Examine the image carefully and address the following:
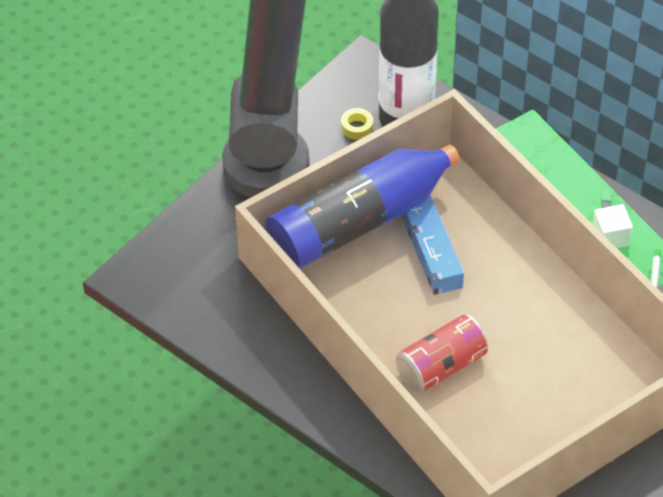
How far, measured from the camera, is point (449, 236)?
3.062 meters

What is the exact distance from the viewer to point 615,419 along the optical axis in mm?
2727

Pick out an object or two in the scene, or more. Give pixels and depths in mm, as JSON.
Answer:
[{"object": "block", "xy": [613, 225], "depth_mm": 3019}, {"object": "can", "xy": [442, 353], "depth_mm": 2852}]

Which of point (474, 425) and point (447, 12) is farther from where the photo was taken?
point (447, 12)

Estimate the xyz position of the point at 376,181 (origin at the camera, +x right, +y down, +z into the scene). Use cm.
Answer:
(6.6, -9.7, 296.6)

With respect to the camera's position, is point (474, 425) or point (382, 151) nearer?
point (474, 425)

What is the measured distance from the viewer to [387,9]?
301.9 centimetres

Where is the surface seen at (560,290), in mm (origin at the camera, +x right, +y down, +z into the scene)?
(338, 62, 2997)

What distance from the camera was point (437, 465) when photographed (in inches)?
108.27

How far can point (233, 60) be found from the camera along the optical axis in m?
4.319

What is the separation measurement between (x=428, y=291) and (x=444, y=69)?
137.7 cm

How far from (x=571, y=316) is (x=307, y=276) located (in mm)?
393

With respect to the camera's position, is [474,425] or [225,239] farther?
[225,239]

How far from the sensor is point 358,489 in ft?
11.983

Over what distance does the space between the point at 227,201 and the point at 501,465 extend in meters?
0.622

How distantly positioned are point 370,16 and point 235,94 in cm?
138.7

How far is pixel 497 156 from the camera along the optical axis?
305.2cm

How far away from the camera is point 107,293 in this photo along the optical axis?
3.004m
